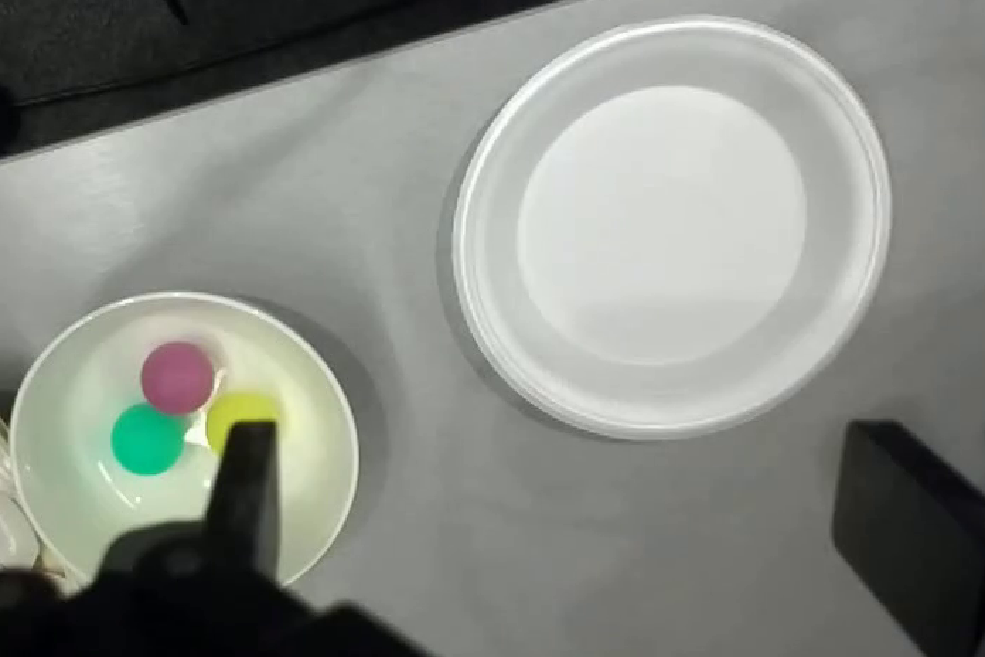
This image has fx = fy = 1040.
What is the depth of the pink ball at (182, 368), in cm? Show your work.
Physical size: about 4.1 cm
Endpoints: (161, 412), (196, 342)
Size in the image = sqrt((196 - 161)^2 + (412 - 342)^2) = 78 px
Depth = focal length * physical size / size in the image = 1040 * 4.1 / 78 = 54.7 cm
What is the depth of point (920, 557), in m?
0.136
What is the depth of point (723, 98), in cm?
53.7
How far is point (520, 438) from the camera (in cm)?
60.2
